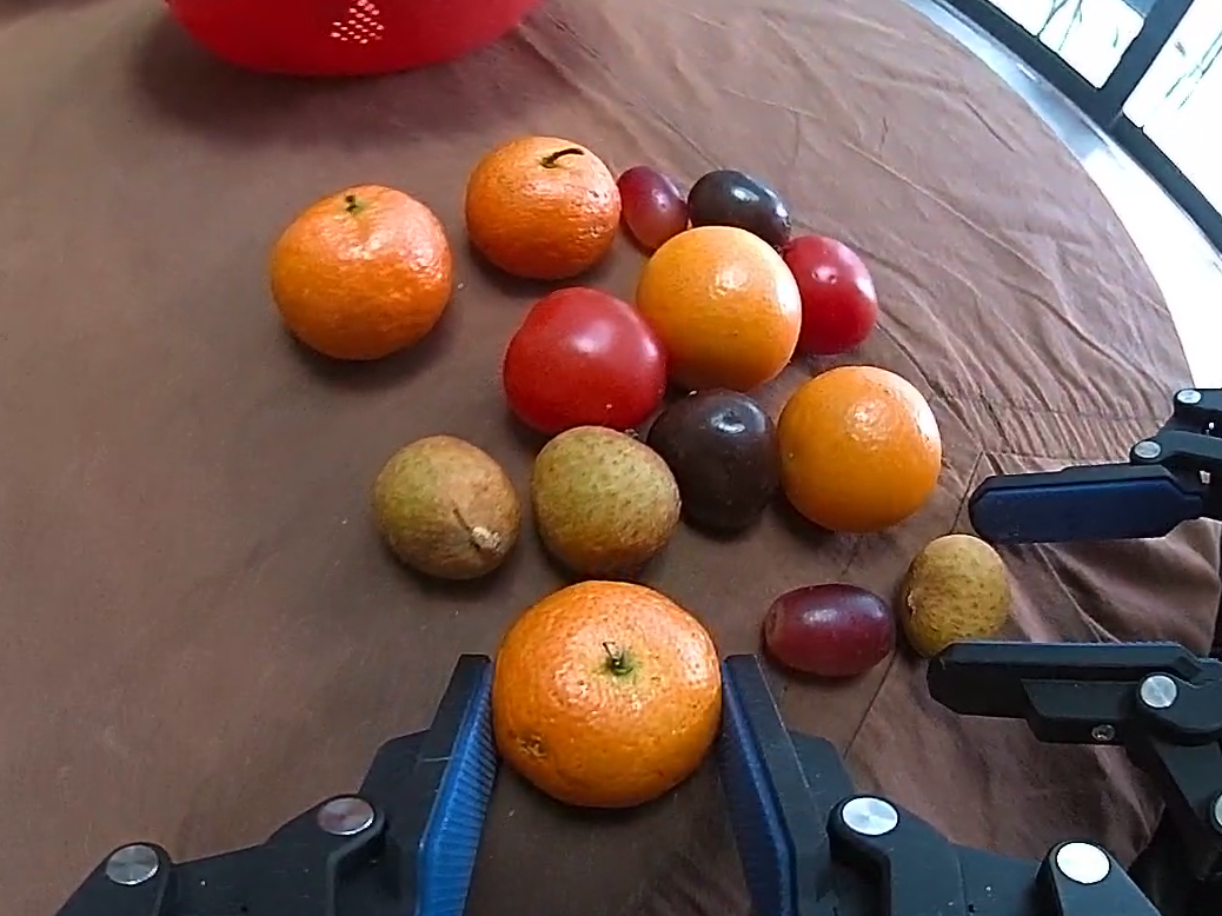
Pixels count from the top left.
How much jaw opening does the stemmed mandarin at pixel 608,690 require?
1.4 in
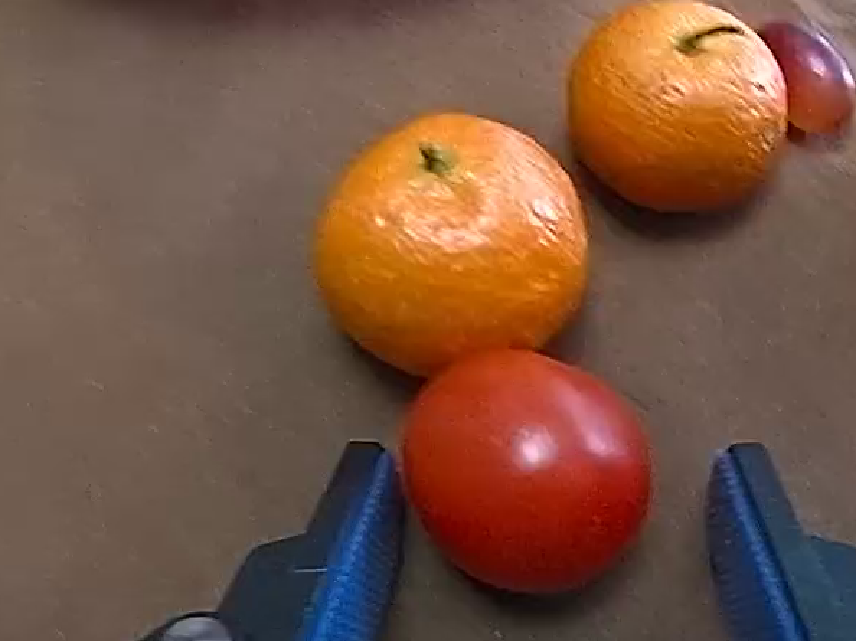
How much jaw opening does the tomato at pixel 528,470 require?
1.3 in
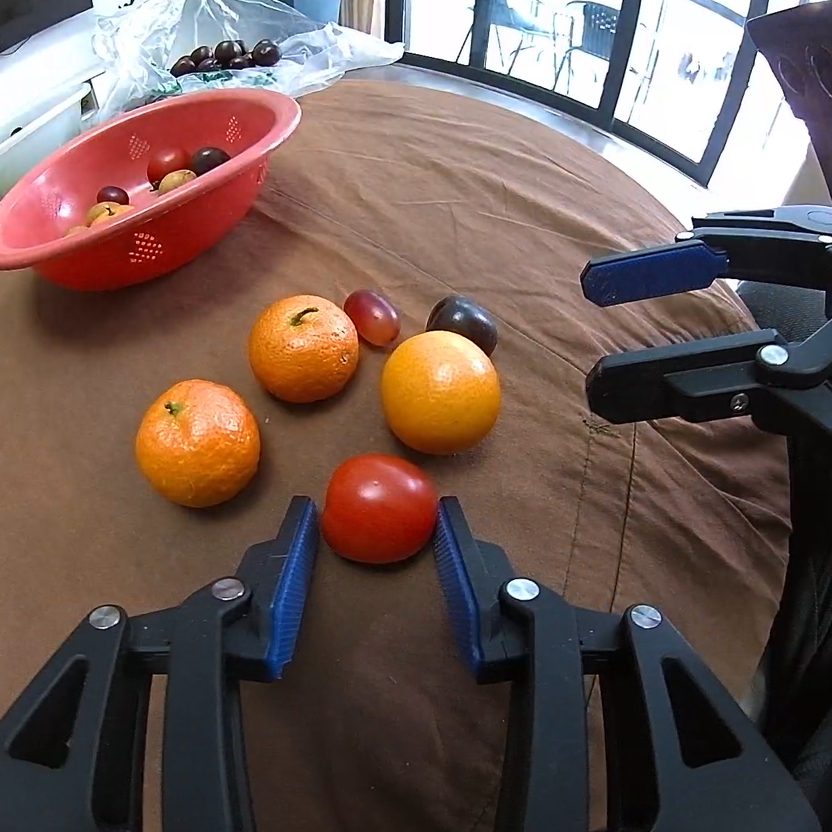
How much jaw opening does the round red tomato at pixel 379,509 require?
1.2 in
